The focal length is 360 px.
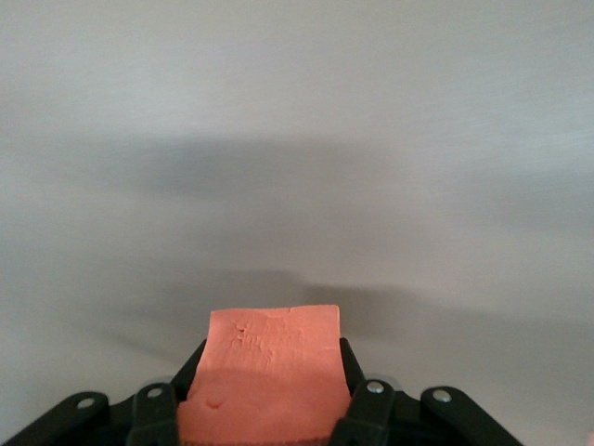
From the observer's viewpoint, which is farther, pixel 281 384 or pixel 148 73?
pixel 148 73

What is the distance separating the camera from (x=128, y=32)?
20.4cm

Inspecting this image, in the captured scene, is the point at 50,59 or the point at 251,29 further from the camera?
the point at 50,59

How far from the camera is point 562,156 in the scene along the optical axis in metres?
0.172

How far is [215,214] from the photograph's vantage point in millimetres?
215

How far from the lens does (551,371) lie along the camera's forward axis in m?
0.193

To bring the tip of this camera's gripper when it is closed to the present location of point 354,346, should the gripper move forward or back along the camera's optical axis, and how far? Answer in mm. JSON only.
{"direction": "forward", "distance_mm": 49}

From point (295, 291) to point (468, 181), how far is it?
0.113 metres

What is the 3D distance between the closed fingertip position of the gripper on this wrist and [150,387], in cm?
6.1

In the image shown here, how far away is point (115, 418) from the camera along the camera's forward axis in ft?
0.355

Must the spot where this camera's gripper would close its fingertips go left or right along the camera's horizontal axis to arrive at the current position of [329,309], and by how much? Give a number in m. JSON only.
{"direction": "right", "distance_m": 0.024}

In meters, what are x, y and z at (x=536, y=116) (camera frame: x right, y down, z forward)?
(0.114, -0.052, 0.171)

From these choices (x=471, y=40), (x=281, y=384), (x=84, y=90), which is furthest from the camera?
(x=84, y=90)

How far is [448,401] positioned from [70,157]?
248mm

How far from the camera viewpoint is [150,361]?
0.813 feet

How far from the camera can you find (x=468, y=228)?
0.616 feet

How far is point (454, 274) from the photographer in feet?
0.636

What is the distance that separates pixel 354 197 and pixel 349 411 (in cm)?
11.7

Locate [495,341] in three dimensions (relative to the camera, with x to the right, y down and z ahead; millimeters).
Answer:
(108, 64, 196)

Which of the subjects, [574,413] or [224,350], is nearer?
[224,350]

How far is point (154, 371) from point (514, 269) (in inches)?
9.29

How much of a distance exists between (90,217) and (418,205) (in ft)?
0.675

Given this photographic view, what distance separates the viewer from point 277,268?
8.46 inches

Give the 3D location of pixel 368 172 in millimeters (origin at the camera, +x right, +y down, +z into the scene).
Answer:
(37, -28, 193)

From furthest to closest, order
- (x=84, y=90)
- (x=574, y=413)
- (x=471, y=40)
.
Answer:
(x=84, y=90) > (x=574, y=413) > (x=471, y=40)

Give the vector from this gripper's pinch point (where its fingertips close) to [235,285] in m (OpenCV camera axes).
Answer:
(-0.029, -0.022, 0.058)

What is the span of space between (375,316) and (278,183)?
0.094 metres
